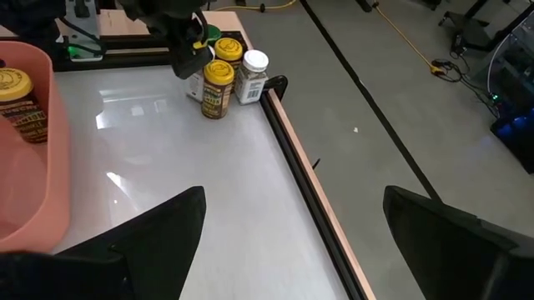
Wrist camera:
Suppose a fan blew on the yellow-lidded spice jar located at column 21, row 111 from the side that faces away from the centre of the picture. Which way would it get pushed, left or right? right
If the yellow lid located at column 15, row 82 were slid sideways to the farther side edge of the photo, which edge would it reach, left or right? right
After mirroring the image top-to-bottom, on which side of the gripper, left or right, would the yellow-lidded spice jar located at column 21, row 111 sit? left
